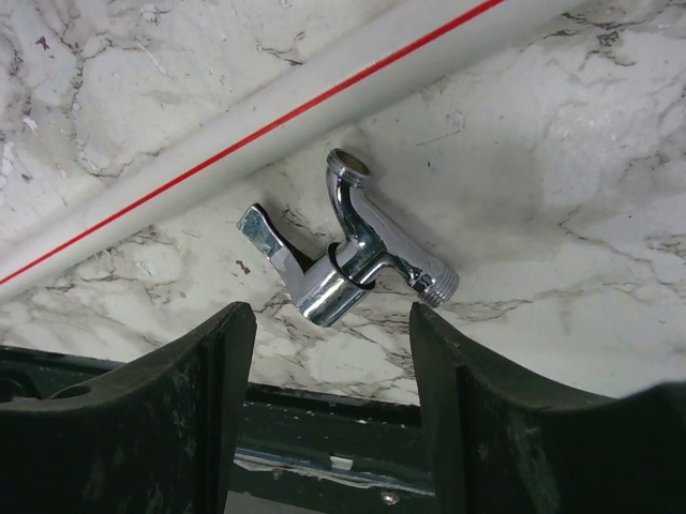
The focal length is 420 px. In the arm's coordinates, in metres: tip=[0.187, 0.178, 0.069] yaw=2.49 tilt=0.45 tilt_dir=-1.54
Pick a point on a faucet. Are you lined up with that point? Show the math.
Faucet: at (325, 286)
Spot straight below the gripper: (357, 265)
Gap right in the image: about -0.013 m
Gap up in the image: about -0.010 m
Image right, in the arm's axes = (cos(yaw), sin(yaw)) = (cos(2.49), sin(2.49)) = (-0.795, 0.606)
Image up, in the arm's axes = (-sin(yaw), cos(yaw)) = (-0.606, -0.795)
Move = gap right * image right + gap up * image up = -0.013 * (-0.795, 0.606) + (-0.010) * (-0.606, -0.795) = (0.016, 0.000) m
Target = tip + move = (0.187, 0.178) + (0.016, 0.000) = (0.203, 0.178) m
Length of the move = sqrt(0.016^2 + 0.000^2) = 0.016 m
Lined up (within 0.02 m)? 0.016 < 0.02, so yes
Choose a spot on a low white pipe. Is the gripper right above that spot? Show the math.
Low white pipe: at (420, 42)
Spot straight below the gripper: (357, 265)
Gap right in the image: about 0.023 m
Gap up in the image: about 0.085 m
Image right, in the arm's axes = (cos(yaw), sin(yaw)) = (cos(2.49), sin(2.49)) = (-0.795, 0.606)
Image up, in the arm's axes = (-sin(yaw), cos(yaw)) = (-0.606, -0.795)
Move = gap right * image right + gap up * image up = 0.023 * (-0.795, 0.606) + 0.085 * (-0.606, -0.795) = (-0.070, -0.054) m
Target = tip + move = (0.187, 0.178) + (-0.070, -0.054) = (0.117, 0.124) m
Length of the move = sqrt((-0.070)^2 + (-0.054)^2) = 0.088 m
Lined up (within 0.02 m)? 0.088 >= 0.02, so no
